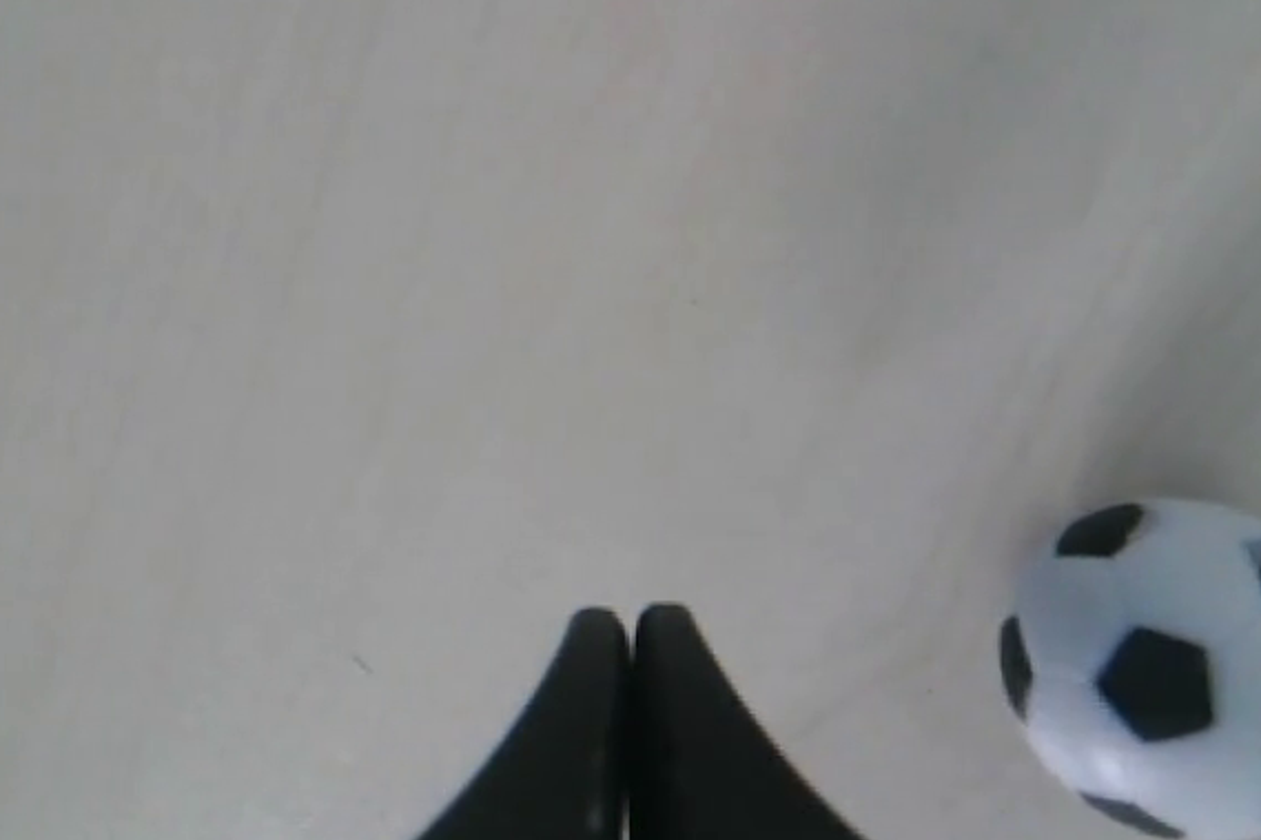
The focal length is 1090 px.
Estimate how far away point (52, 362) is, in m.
0.148
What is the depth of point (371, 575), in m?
0.150
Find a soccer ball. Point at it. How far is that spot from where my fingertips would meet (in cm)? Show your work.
Where the fingertips would meet: at (634, 686), depth ≈ 12.0 cm
Soccer ball: at (1184, 672), depth ≈ 10.3 cm
Forward = object depth − fingertip depth = 10.3 − 12.0 = -1.7 cm
Right of the fingertips ≈ 5.1 cm
Down from the fingertips ≈ -0.6 cm
Total distance = √(forward² + right² + down²) = √((-1.7)² + 5.1² + (-0.6)²) = 5.4 cm
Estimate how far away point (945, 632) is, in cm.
14.0
